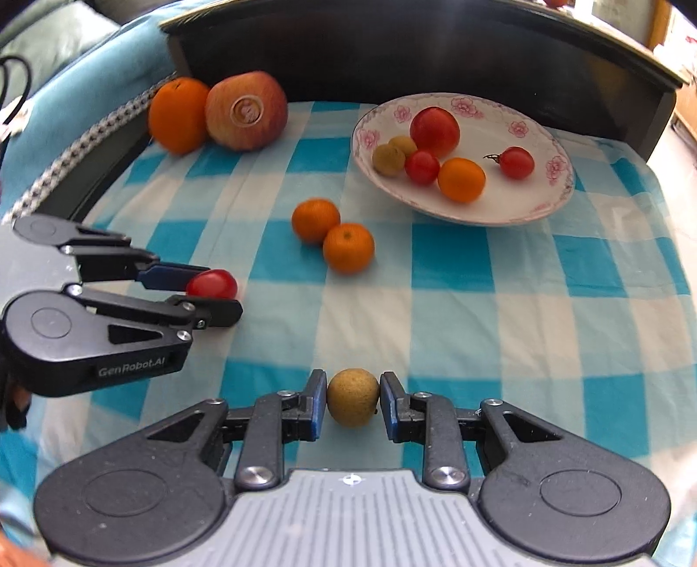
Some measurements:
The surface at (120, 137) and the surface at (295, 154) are 27.7cm apart.
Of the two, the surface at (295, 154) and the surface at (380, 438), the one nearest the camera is the surface at (380, 438).
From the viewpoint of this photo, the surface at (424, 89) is 29.6cm away.
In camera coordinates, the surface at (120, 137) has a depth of 33.1cm.
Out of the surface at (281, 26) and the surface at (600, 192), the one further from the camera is the surface at (281, 26).
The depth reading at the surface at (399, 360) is 17.7cm.
